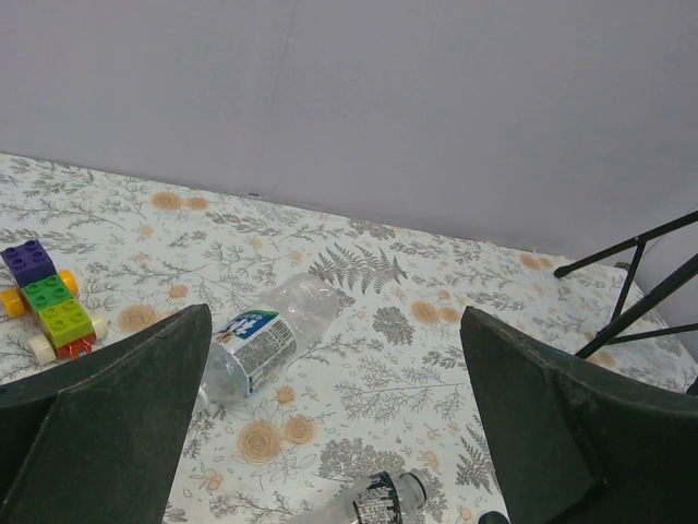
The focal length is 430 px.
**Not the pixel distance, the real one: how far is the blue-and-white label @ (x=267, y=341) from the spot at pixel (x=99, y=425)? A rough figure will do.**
Approx. 325 mm.

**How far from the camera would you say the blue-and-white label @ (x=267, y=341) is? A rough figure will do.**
Approx. 404 mm.

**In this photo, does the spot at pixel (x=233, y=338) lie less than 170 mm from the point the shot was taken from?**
No.

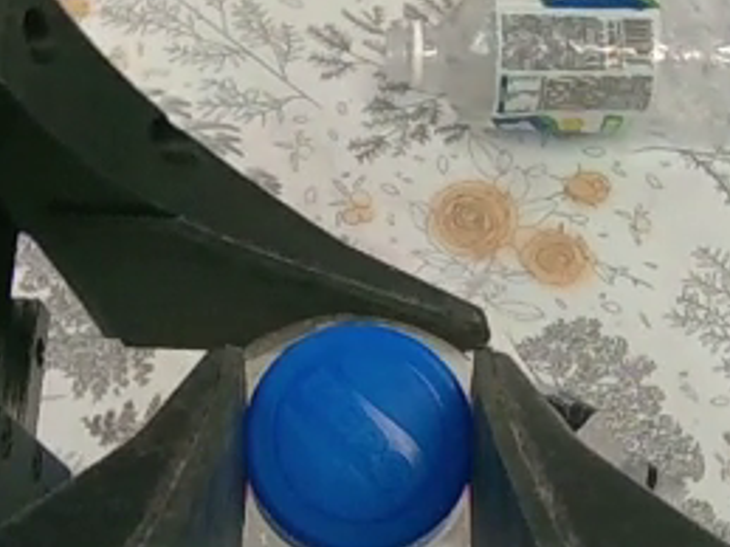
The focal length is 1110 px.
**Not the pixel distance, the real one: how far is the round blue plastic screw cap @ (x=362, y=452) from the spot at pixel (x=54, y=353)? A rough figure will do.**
Approx. 369 mm.

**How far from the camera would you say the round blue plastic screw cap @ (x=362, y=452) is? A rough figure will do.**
Approx. 137 mm.

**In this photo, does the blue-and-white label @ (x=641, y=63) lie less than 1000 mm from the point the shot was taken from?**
Yes.

